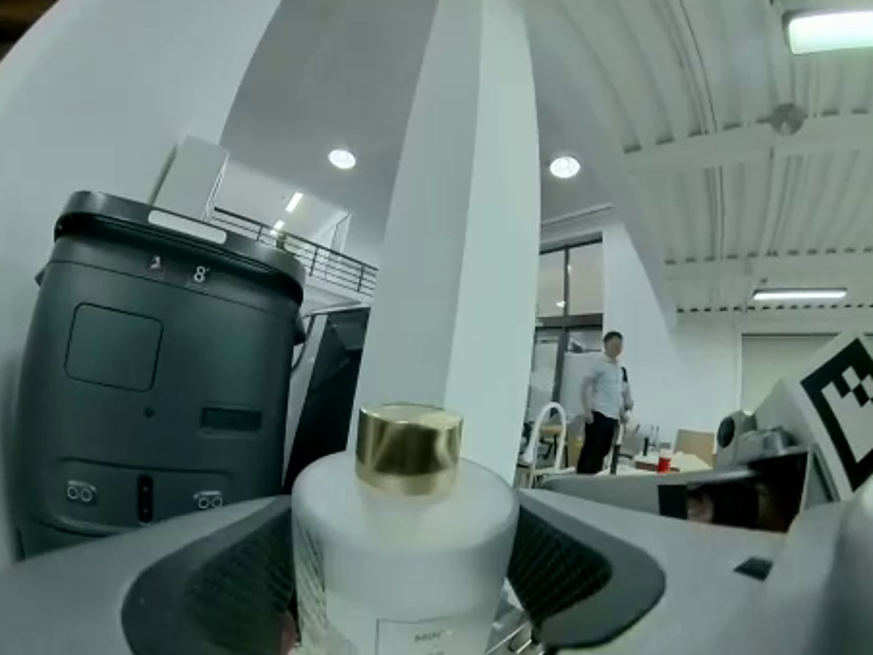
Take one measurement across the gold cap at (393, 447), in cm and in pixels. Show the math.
True size: about 2.7 cm
Opposite edges: (356, 444), (458, 454)
Size in pixels = sqrt((458 - 356)^2 + (454 - 444)^2) = 102 px
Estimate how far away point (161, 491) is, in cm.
39.6
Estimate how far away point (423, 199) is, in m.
0.487
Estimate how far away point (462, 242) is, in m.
0.388
